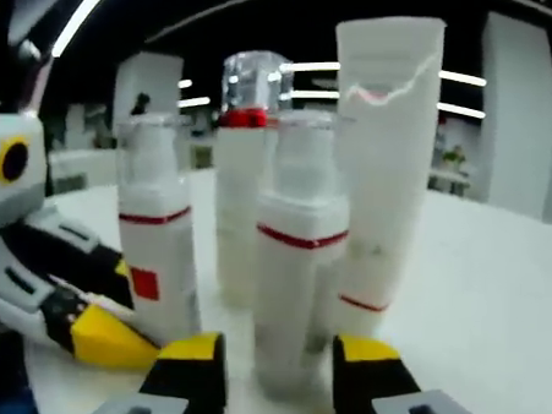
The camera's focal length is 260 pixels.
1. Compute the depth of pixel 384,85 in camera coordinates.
~10.4cm
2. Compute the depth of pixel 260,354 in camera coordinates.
~10.2cm
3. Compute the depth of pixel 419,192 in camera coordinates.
~10.7cm
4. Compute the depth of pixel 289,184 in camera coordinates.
~8.2cm
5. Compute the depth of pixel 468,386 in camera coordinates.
~9.0cm
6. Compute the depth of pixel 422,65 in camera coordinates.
~9.1cm
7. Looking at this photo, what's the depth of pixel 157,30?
~320.7cm
